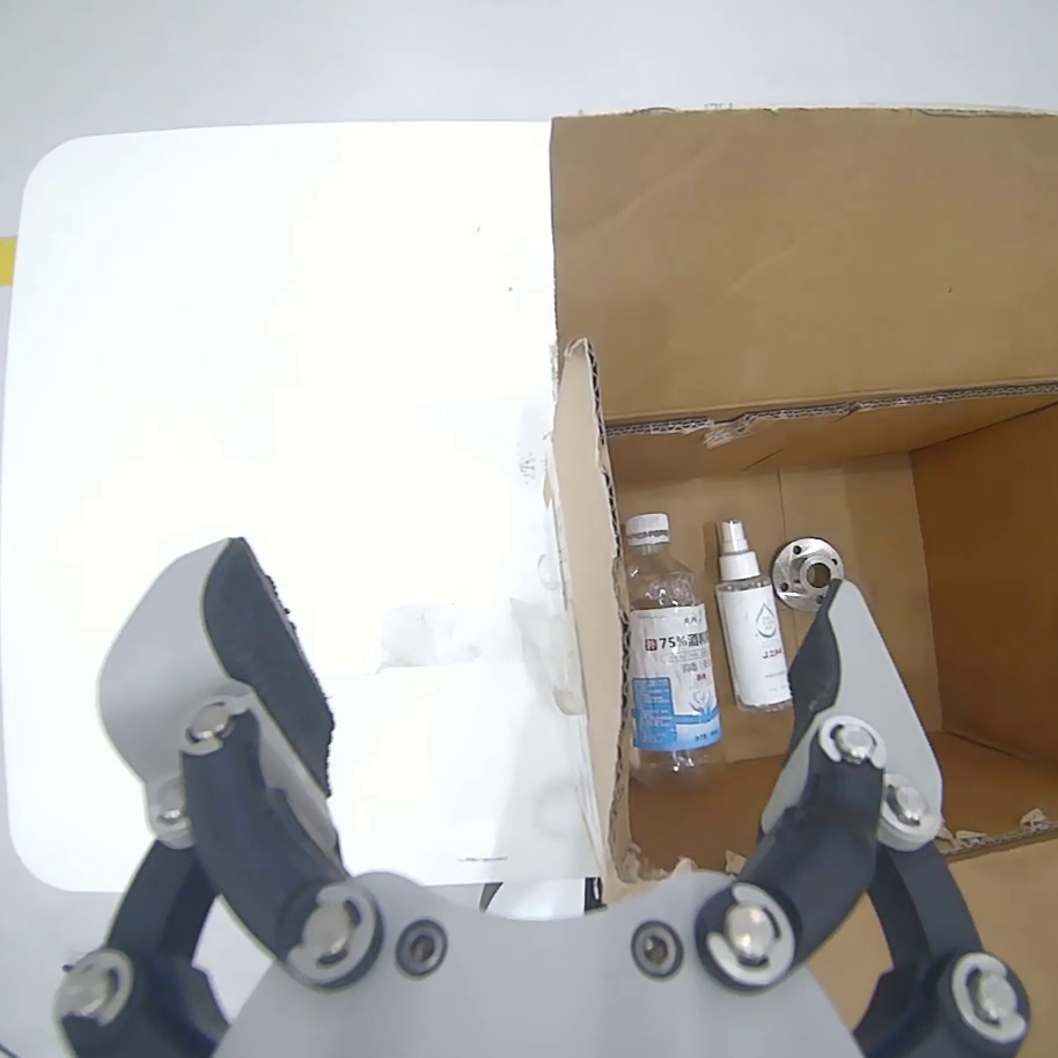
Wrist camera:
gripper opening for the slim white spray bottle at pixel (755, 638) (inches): 1.6
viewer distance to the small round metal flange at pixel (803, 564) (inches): 16.2
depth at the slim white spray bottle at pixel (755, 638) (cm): 39.6
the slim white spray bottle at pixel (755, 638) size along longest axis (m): 0.140
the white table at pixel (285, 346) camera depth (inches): 16.4
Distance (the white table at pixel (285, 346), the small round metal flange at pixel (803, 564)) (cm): 42.5
